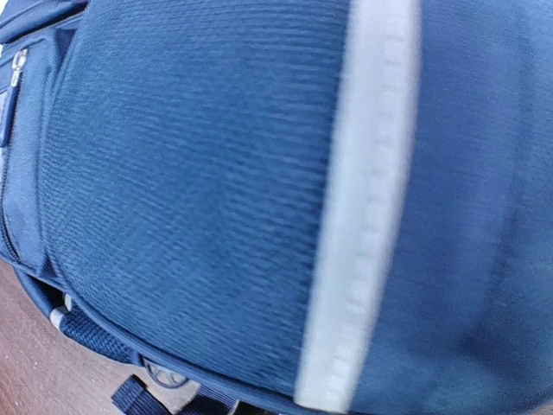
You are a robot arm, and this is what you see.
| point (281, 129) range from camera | 6 cm. |
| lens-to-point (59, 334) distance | 18 cm. |
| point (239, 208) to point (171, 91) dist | 3 cm. |
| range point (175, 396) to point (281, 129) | 18 cm. |
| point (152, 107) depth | 7 cm. |
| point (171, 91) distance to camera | 6 cm. |
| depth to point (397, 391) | 5 cm. |
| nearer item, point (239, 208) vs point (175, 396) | Point (239, 208). |
